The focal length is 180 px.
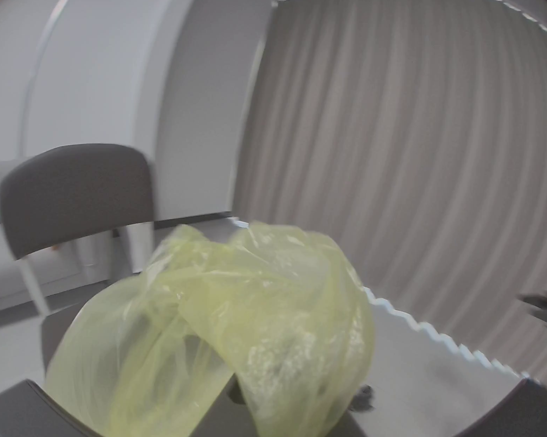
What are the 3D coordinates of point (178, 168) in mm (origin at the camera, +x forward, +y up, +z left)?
(1590, 490, 888)

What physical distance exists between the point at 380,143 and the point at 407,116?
287mm

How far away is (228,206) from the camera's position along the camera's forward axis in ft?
7.253

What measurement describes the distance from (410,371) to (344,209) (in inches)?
46.77

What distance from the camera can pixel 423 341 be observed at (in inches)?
33.20

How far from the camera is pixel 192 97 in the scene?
1428mm

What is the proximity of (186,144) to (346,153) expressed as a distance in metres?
1.403

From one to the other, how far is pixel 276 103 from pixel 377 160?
1136mm

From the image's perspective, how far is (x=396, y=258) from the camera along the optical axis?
111.9 cm

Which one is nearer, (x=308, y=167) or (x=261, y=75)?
(x=308, y=167)

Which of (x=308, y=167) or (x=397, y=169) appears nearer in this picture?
(x=397, y=169)

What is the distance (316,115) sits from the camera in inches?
56.89

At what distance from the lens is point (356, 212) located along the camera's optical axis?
1265mm

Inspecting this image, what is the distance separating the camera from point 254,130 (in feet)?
6.210

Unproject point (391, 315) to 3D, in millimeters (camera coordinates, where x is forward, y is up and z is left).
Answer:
(1079, -694, -880)

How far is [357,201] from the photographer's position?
1252 millimetres

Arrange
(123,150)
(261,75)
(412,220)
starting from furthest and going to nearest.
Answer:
(261,75) → (412,220) → (123,150)

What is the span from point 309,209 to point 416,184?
0.856 metres

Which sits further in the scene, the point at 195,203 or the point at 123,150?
the point at 195,203

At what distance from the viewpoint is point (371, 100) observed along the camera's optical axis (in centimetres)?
113.1

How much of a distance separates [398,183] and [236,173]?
1.673 meters

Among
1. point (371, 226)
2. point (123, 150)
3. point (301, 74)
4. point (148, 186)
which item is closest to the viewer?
point (123, 150)

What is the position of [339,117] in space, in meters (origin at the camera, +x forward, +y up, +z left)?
(1.325, 0.815, -0.520)
